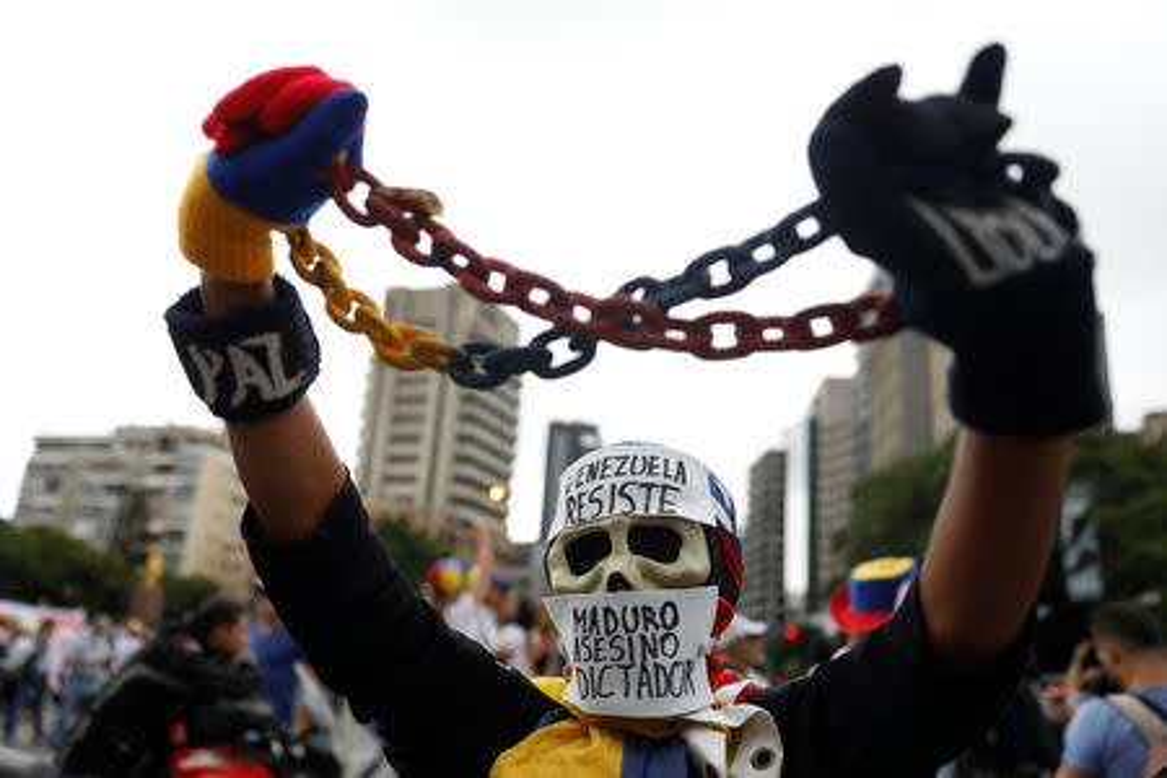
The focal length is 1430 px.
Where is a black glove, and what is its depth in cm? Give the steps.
Position in the image: (971, 245)
Endpoints: (867, 79), (1074, 426)
Span in the image = √((1074 − 867)² + (426 − 79)²) = 404 px
True span ≈ 20.4 cm
Distance from the camera = focal length × true span / span in the image = 1430 × 20.4 / 404 = 72.2 cm
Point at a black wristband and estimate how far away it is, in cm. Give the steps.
Position in the image: (247, 353)
Endpoints: (172, 341), (317, 364)
Span in the image = √((317 − 172)² + (364 − 341)²) = 147 px
True span ≈ 8.8 cm
Distance from the camera = focal length × true span / span in the image = 1430 × 8.8 / 147 = 85.6 cm
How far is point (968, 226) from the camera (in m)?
0.704
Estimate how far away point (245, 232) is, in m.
0.837
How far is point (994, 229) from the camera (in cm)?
70.5
